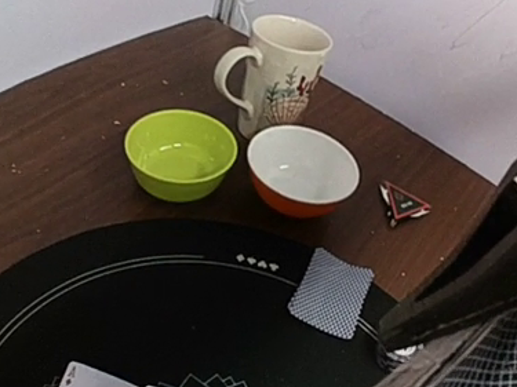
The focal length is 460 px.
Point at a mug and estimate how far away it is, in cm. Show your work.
Pixel: (269, 105)
Edges: (240, 133), (292, 17)
Size in pixels = sqrt((292 - 240)^2 + (133 - 17)^2) = 127 px
Real size ≈ 15.4 cm
Depth = focal length * real size / size in pixels = 460 * 15.4 / 127 = 55.8 cm
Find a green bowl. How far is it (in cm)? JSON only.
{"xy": [181, 153], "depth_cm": 48.3}
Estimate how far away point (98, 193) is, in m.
0.436
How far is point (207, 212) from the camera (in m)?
0.460
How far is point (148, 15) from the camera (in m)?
0.658
